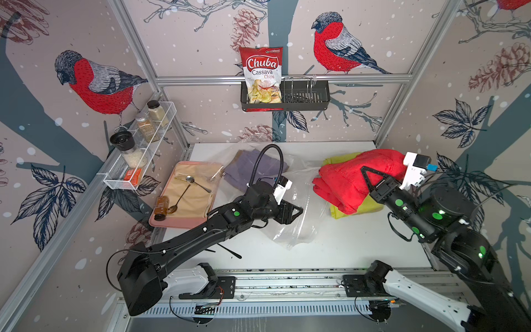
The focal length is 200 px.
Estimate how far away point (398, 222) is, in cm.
46.6
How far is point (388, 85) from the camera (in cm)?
101.1
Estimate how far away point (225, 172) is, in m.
1.015
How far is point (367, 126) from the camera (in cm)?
121.9
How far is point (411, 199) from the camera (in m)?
0.449
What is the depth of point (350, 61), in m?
0.919
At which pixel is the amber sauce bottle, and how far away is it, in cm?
(162, 206), 91.9 cm
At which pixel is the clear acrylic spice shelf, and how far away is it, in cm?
(124, 171), 71.0 cm
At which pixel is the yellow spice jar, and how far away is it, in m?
(156, 113), 0.818 m
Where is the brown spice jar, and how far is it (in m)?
(146, 128), 0.754 m
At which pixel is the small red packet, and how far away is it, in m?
(133, 176), 0.646 m
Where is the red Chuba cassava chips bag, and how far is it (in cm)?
(262, 67), 83.9 cm
